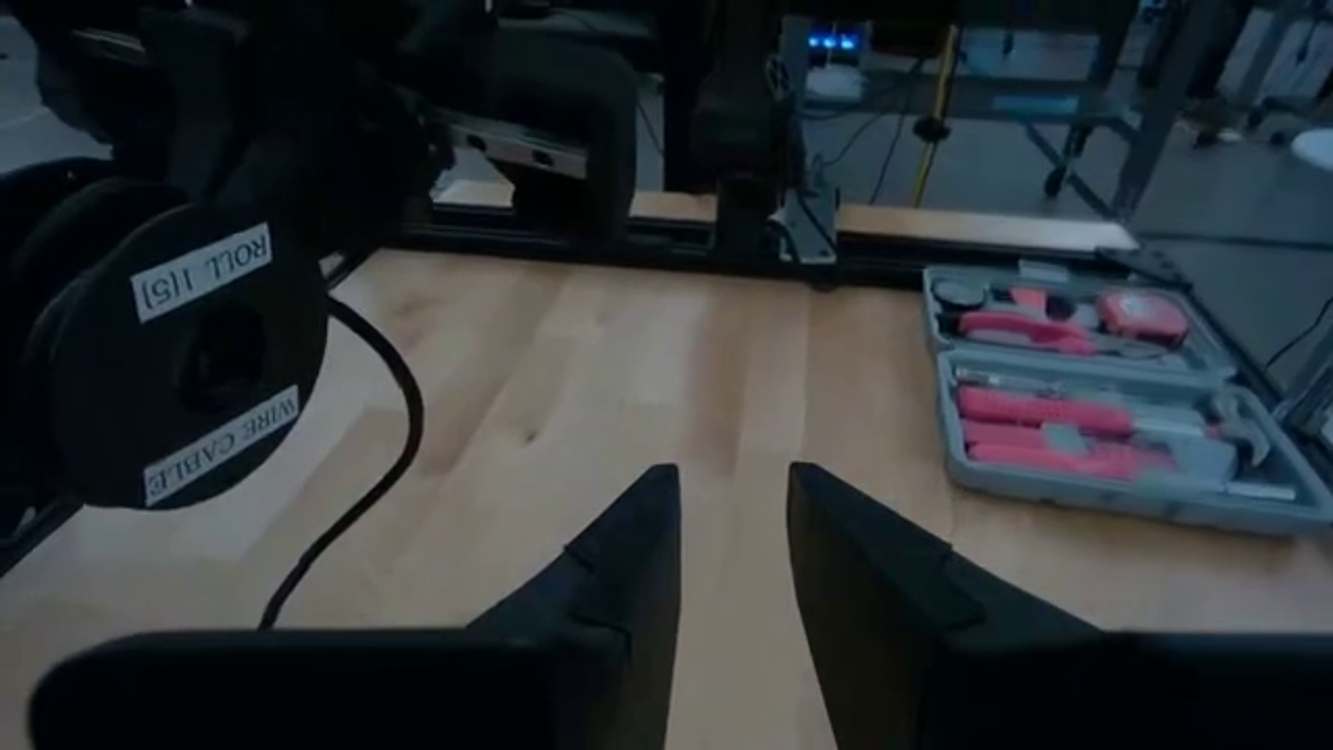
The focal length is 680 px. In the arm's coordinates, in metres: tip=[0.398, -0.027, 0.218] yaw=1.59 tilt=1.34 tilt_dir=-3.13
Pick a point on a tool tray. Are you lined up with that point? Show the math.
Tool tray: pixel (1079, 430)
Going straight down, the gripper lands: below the picture
Error right in the picture ≈ 0.249 m
Error up in the picture ≈ 0.252 m
Picture right, in the arm's axes = (cos(yaw), sin(yaw)) = (cos(1.59), sin(1.59)) = (-0.019, 1.000)
Picture up, in the arm's axes = (-sin(yaw), cos(yaw)) = (-1.000, -0.019)
Move = error right × picture right + error up × picture up = 0.249 × (-0.019, 1.000) + 0.252 × (-1.000, -0.019) = (-0.257, 0.244) m
Goal = tip + move = (0.398, -0.027) + (-0.257, 0.244) = (0.141, 0.217) m
Distance to move = √((-0.257)² + 0.244²) = 0.354 m
Lined up (within 0.02 m)? 0.354 ≥ 0.02, so no
